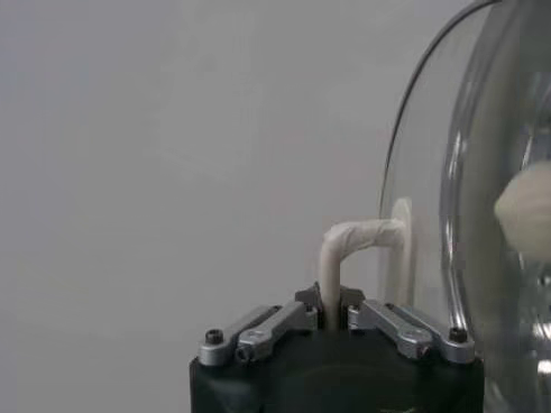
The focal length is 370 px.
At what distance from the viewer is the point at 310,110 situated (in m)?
0.508

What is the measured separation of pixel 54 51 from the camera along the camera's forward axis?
21.04 inches

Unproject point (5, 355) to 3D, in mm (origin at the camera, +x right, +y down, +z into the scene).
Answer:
(-368, 203, 532)

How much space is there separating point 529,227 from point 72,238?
0.536 meters

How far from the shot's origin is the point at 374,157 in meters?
0.505

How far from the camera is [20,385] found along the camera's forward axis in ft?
1.736

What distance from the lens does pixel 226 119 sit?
0.513m

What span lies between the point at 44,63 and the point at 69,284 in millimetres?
307

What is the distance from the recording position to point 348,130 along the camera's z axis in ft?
1.661

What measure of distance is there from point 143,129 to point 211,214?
150 millimetres

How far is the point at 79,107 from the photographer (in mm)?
529

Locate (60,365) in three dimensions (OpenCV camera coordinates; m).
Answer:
(-0.294, 0.217, 0.526)

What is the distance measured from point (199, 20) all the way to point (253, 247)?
323 millimetres

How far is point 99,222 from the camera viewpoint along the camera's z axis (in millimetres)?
524
